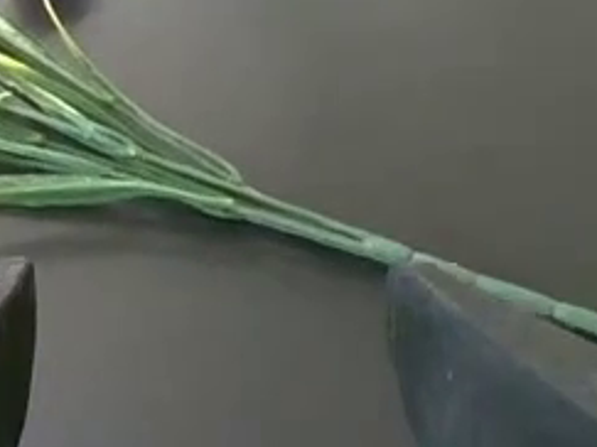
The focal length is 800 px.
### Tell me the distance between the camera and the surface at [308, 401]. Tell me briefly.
About 225 millimetres from the camera.

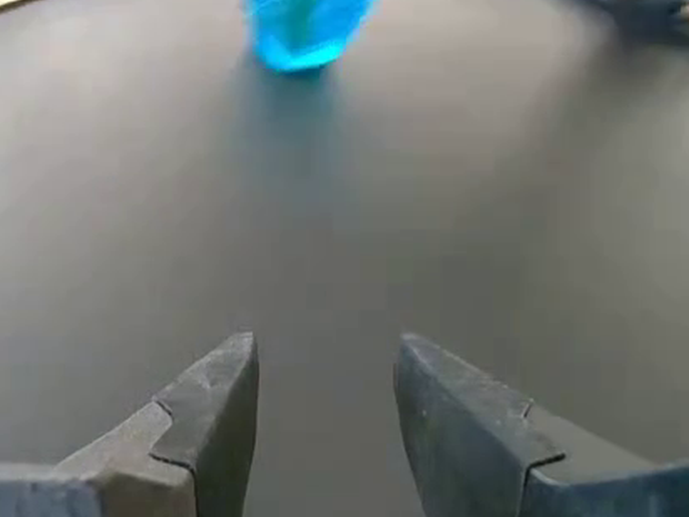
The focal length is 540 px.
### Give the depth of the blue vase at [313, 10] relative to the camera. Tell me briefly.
It's roughly 322 millimetres from the lens.

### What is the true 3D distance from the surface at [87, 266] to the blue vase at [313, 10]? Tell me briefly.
The distance is about 205 millimetres.

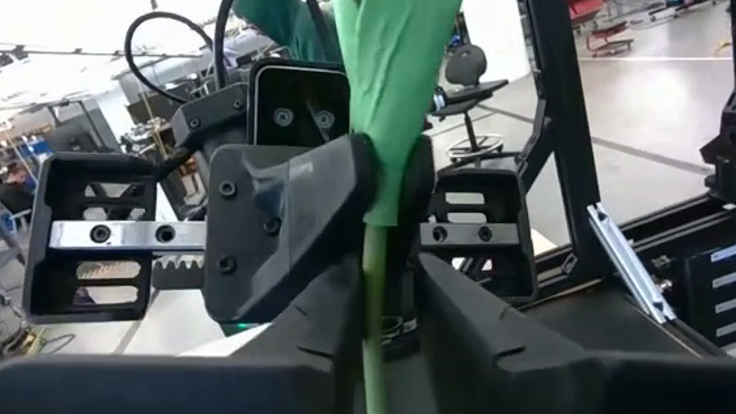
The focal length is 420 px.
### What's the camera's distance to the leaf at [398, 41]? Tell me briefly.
It's 73 millimetres away.

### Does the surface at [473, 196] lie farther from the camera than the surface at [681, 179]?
no

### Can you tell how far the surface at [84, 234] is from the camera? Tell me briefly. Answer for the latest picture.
Its depth is about 135 millimetres.

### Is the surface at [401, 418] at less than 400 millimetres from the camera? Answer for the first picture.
yes

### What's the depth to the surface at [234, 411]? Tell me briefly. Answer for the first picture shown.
About 224 millimetres.

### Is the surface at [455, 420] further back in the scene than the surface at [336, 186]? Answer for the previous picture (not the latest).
no

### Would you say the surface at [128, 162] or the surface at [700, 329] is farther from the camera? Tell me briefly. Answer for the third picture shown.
I'd go with the surface at [700, 329].

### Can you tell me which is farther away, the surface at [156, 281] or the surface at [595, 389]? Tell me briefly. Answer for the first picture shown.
The surface at [156, 281] is further.

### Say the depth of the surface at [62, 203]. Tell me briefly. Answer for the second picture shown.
Its depth is about 231 millimetres.

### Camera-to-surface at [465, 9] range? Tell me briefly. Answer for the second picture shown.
Depth: 479 millimetres.

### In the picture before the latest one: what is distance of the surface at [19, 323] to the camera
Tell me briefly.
That's 189 millimetres.

